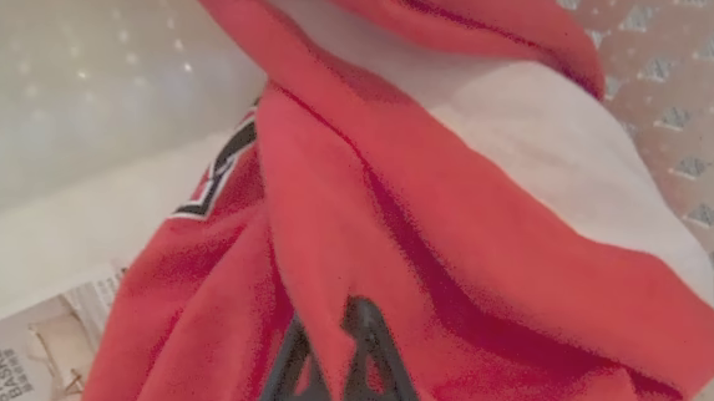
The sticker located at x=3, y=370 and pixel x=99, y=91 are 8.1 centimetres apart.
Pixel x=91, y=318 and pixel x=102, y=267 are 1.5 centimetres apart.
The photo places the sticker located at x=3, y=370 at a depth of 16.4 centimetres.
